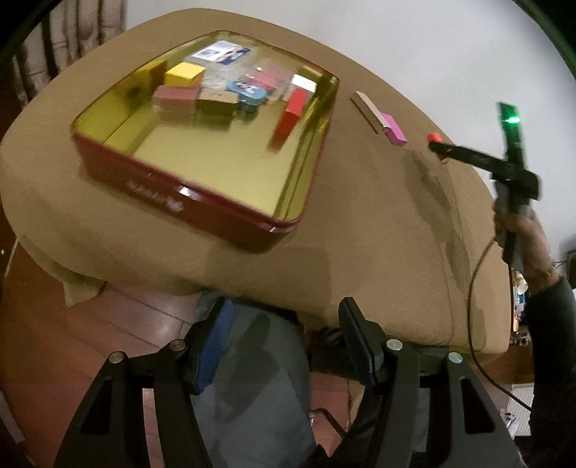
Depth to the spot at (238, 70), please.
The depth of the spot at (238, 70) is 17.9cm.

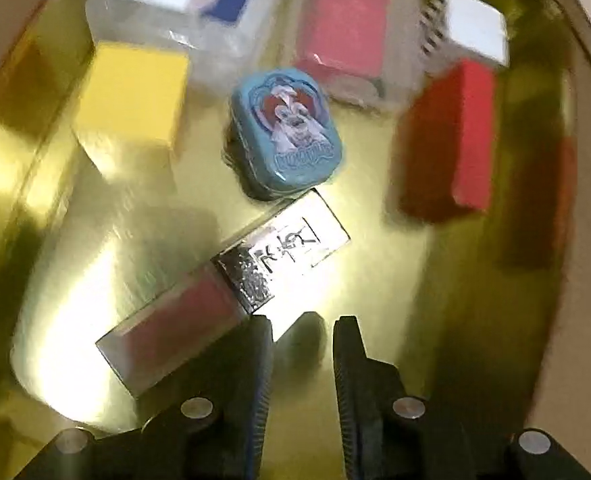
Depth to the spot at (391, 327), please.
The depth of the spot at (391, 327) is 16.2cm.

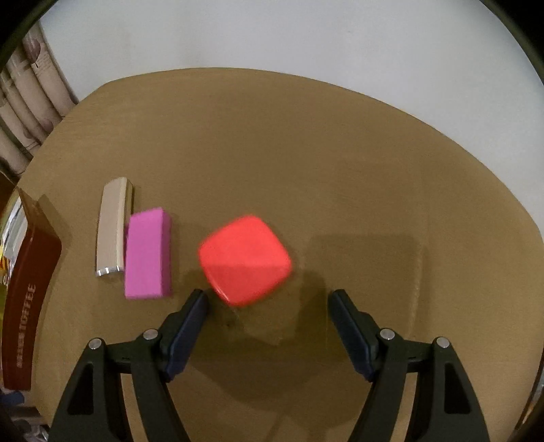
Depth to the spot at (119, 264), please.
The depth of the spot at (119, 264) is 9.8cm.

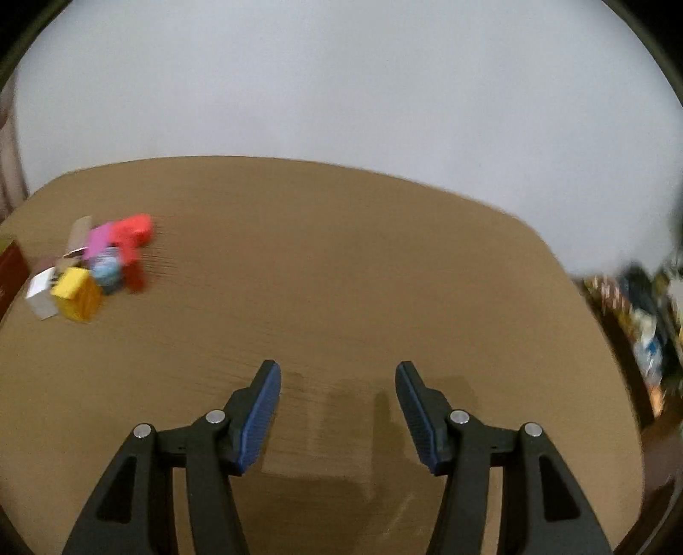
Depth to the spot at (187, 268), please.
The depth of the spot at (187, 268) is 16.4cm.

